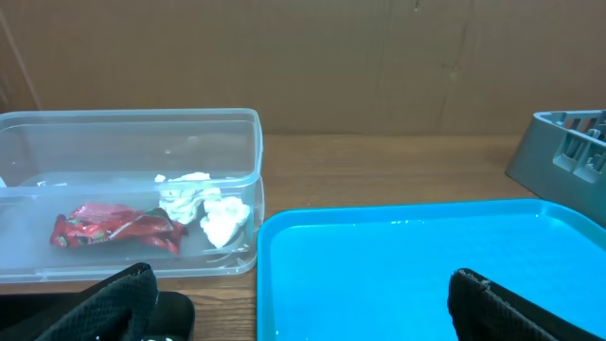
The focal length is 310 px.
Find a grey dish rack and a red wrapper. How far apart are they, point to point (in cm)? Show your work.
Grey dish rack: at (559, 161), depth: about 41.9 cm
Red wrapper: at (101, 223), depth: about 28.3 cm
Difference in the image plane: about 54.2 cm
Depth difference = 41.9 - 28.3 = 13.6 cm
Straight-line distance = sqrt(difference in the image plane^2 + depth difference^2) = sqrt(54.2^2 + 13.6^2) = 55.9 cm
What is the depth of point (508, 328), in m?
0.069
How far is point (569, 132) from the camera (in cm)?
40.6
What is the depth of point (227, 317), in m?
0.265
